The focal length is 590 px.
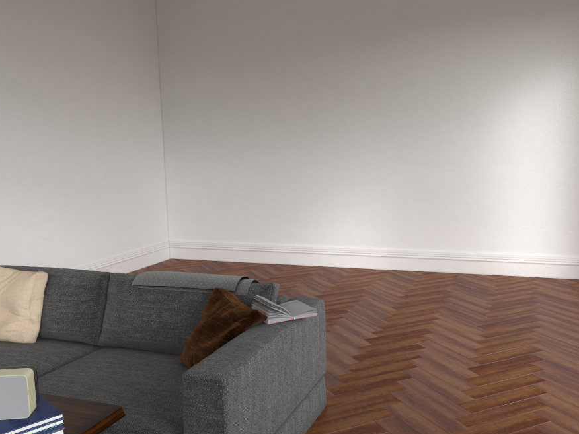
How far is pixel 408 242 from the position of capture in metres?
6.93

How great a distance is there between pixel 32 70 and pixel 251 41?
8.66ft

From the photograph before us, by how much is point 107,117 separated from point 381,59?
328cm

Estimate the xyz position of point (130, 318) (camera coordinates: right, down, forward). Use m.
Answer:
(-0.92, 0.59, 3.44)

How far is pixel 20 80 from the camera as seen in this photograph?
5.78 metres

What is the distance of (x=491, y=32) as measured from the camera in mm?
6300

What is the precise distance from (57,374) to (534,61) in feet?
18.1

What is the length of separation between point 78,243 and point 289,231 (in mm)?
2511

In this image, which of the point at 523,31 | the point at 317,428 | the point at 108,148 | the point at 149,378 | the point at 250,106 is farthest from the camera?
the point at 250,106

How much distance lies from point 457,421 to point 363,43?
15.8 ft

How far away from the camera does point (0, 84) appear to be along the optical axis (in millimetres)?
5558

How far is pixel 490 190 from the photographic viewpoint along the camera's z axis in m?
6.51

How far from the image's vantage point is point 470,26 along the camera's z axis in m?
6.37

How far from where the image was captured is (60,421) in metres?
1.65

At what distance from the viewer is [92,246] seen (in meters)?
6.77

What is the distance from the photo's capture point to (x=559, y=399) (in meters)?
3.40

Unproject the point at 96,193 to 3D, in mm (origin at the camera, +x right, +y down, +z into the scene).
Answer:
(-2214, -266, 6812)

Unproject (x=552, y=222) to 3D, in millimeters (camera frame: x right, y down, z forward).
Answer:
(2866, 65, 6309)

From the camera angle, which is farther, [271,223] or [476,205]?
[271,223]

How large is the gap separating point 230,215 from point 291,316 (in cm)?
491

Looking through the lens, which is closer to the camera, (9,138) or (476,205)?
(9,138)

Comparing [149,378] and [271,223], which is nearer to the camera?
[149,378]

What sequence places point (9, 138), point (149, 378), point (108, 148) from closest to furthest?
point (149, 378) → point (9, 138) → point (108, 148)
